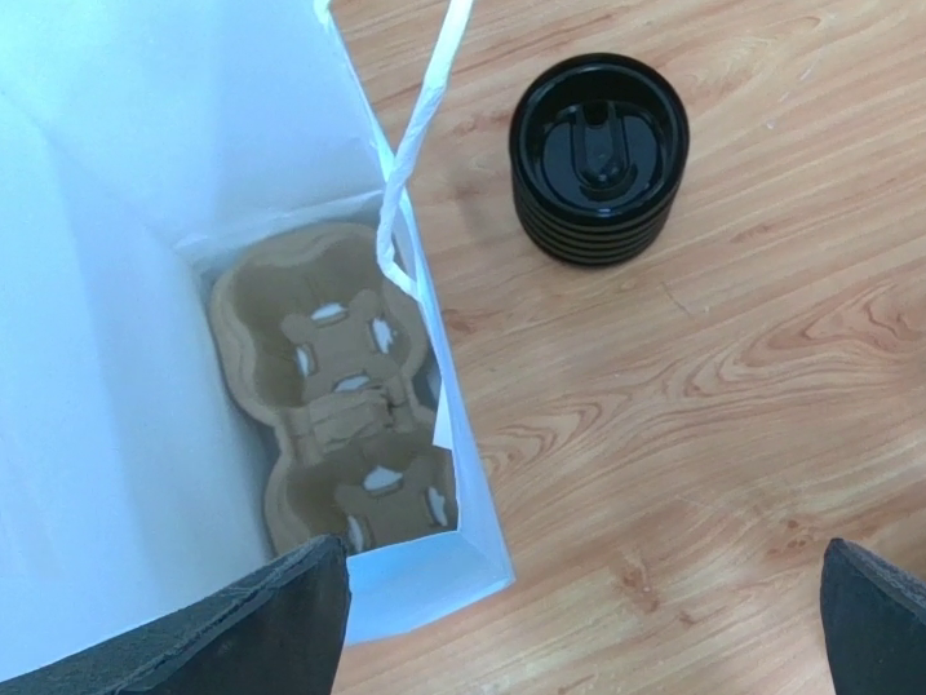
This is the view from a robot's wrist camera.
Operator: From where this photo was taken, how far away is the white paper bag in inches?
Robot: 12.8 in
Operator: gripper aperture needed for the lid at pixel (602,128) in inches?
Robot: 3.5 in
